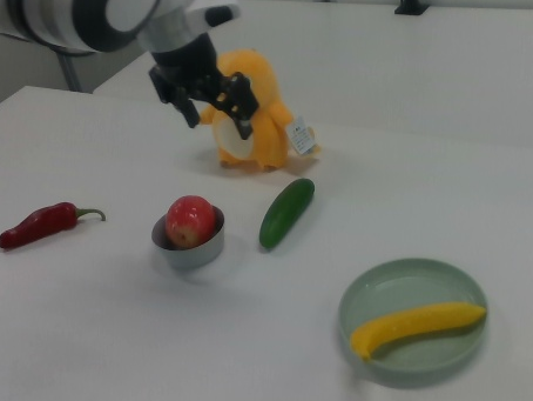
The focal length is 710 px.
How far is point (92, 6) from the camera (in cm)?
70.0
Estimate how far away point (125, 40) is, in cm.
74.5
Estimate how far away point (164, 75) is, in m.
0.88
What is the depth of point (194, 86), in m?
0.91
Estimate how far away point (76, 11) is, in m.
0.70
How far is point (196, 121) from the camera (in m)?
1.00
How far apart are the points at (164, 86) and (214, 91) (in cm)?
9.4
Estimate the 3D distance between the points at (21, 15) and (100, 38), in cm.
9.4
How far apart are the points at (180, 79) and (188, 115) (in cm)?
12.0
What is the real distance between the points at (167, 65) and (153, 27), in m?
0.06
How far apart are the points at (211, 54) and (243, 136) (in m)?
0.12
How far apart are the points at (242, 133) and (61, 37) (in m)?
0.28
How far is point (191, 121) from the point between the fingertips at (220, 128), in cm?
4.4
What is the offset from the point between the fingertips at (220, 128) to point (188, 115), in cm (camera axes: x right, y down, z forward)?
-4.4, -1.8, 0.4
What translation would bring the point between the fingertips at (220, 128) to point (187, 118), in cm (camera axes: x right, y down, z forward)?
-4.6, -1.5, 0.3
